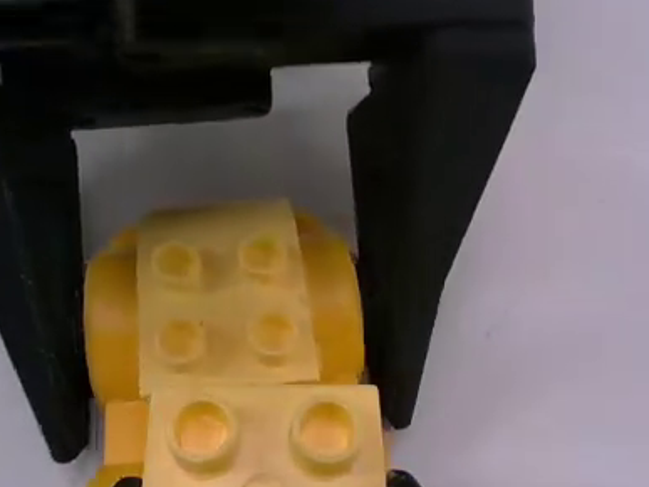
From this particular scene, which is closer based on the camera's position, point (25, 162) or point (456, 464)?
point (25, 162)

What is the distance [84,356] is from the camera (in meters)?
0.135

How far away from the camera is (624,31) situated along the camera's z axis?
0.228 meters

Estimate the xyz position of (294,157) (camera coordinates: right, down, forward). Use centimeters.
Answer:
(-0.9, -2.5, 19.1)

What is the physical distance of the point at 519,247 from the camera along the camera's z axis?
7.07 inches

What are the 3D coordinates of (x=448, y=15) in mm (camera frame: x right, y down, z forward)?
(20, -37, 110)

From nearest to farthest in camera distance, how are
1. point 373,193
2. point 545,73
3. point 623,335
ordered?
point 373,193
point 623,335
point 545,73

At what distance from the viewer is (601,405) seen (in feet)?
0.518

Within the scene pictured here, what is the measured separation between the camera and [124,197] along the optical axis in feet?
0.587

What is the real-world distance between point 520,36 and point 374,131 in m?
0.037

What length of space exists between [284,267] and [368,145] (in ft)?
0.129

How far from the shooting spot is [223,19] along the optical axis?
0.106m

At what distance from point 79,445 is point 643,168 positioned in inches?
6.62

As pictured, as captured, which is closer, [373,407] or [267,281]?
[373,407]

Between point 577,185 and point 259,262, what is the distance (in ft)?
0.364

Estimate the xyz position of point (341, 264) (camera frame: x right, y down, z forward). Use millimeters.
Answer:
(3, 4, 131)

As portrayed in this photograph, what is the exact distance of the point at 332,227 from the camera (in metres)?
0.179

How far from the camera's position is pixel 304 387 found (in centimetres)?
9.3

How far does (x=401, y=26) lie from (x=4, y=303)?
84mm

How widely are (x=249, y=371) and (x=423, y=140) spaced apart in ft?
0.161

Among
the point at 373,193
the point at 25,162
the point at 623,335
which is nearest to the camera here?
the point at 25,162

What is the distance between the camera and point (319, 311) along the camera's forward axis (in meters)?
0.125

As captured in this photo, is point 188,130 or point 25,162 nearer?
point 25,162
